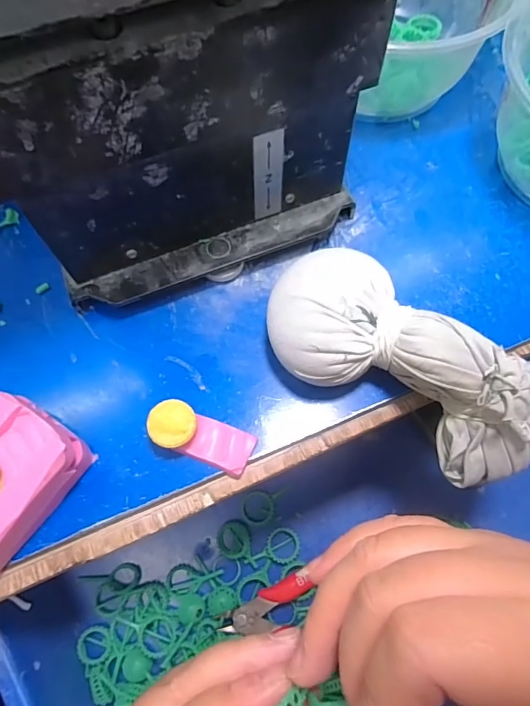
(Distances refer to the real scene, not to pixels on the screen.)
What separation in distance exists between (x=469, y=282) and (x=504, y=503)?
0.604 feet

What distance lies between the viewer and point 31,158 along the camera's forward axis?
0.158 metres

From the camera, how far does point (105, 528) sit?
198 mm

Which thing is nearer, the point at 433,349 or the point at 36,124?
the point at 36,124

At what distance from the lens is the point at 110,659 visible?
0.283 m

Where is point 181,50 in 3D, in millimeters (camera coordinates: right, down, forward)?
(-27, -95, 148)

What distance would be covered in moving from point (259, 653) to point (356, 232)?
0.209 meters

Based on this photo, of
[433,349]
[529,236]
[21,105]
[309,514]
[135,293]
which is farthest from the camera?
[309,514]

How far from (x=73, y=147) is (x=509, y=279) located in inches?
8.46

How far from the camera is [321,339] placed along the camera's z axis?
0.192 metres

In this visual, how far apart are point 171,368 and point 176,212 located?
7.5cm

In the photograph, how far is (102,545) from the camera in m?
0.195

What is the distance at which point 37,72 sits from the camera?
139 mm

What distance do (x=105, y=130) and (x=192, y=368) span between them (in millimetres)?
109

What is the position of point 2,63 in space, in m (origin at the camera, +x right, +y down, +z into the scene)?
(-0.079, -0.086, 0.140)

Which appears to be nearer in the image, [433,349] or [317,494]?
[433,349]

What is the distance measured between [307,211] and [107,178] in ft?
0.345

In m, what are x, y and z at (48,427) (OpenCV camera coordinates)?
(-0.090, 0.032, 0.184)

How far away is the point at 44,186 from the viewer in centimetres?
16.9

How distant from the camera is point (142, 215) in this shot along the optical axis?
206 millimetres

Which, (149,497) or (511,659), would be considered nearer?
(511,659)

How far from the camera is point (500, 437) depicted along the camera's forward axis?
19.4 cm

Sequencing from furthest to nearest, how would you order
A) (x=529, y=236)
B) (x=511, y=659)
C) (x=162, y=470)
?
(x=529, y=236)
(x=162, y=470)
(x=511, y=659)
